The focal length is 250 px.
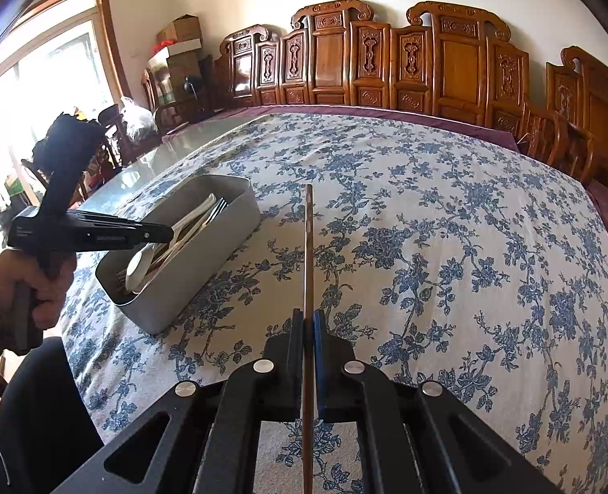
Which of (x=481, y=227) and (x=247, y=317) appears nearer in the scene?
(x=247, y=317)

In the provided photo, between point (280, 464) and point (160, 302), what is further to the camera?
point (160, 302)

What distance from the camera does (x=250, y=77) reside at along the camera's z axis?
145.6 cm

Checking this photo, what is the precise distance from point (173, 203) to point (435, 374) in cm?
36.4

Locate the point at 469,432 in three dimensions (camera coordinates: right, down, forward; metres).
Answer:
(0.047, 0.052, 0.044)

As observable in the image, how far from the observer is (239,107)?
1.633 meters

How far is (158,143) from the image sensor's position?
1523 mm

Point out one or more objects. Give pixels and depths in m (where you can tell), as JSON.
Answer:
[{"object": "box", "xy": [212, 263], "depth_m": 0.256}, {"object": "blue floral cloth", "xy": [451, 247], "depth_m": 0.239}, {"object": "white spoon", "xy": [141, 263], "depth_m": 0.232}, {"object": "wooden chopstick", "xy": [308, 243]}]

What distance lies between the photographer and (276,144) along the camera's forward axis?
0.521 m

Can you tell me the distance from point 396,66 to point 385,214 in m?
1.138

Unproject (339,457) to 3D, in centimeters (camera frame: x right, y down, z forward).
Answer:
(2.3, 14.0, 12.1)

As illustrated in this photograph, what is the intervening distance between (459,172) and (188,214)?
0.427 metres

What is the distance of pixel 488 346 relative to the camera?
154 millimetres

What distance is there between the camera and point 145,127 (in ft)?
4.834

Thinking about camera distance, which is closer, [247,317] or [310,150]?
[247,317]

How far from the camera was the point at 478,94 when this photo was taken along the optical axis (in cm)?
77.5

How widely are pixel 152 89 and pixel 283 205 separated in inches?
79.44

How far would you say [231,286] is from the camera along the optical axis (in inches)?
9.70
